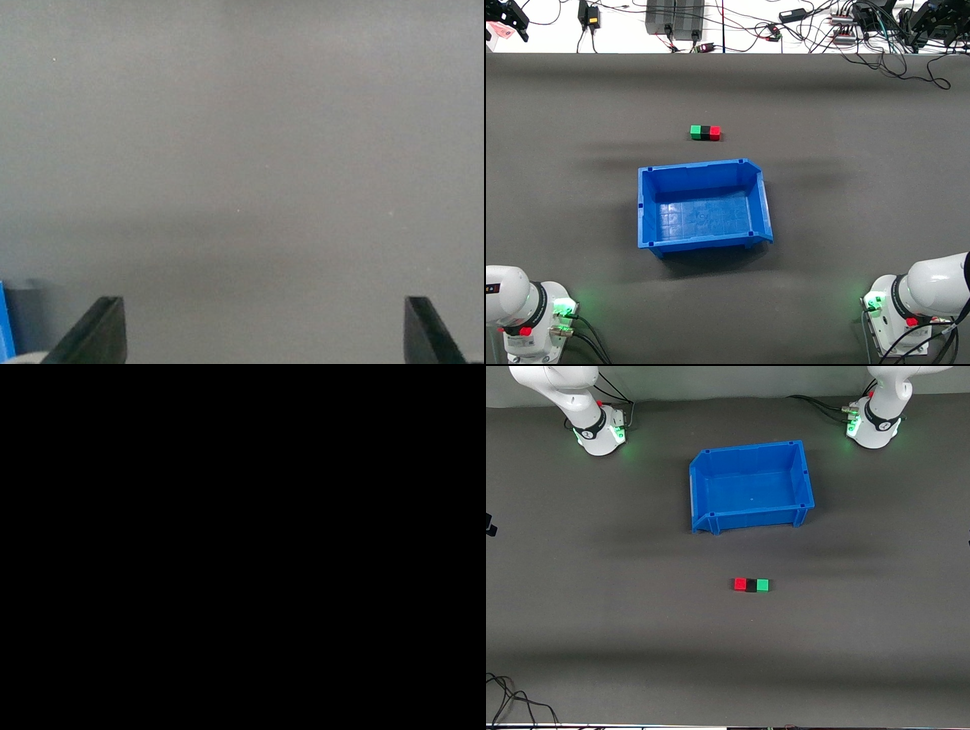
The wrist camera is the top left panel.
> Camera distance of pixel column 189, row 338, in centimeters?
about 64.7 cm
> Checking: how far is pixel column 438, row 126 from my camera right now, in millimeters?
about 560 mm
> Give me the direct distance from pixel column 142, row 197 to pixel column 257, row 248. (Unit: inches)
about 6.3 in
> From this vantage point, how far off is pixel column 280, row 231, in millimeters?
about 615 mm
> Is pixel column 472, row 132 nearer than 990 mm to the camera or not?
yes
